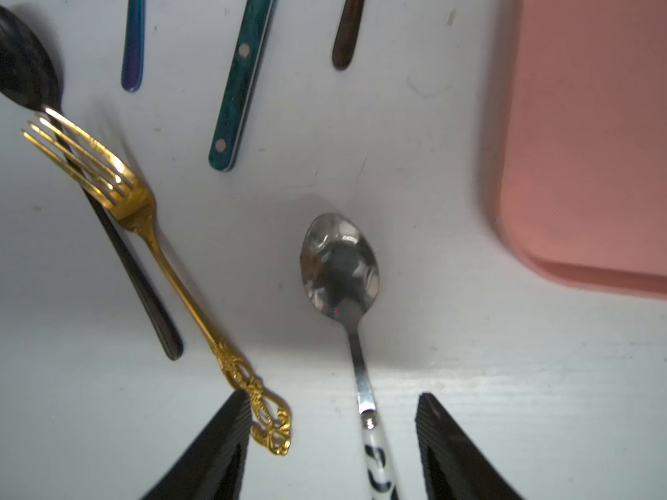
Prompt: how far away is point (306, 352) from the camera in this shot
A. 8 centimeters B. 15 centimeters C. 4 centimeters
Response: B

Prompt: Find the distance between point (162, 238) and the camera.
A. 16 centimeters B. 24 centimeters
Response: A

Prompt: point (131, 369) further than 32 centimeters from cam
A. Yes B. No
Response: B

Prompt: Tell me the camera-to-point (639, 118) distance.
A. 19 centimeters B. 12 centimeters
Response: B

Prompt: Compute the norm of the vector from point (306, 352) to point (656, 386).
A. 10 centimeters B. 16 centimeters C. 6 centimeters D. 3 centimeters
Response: B

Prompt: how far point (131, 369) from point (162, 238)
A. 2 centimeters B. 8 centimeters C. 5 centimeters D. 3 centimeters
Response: B

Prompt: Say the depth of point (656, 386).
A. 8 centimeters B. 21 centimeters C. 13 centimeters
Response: C

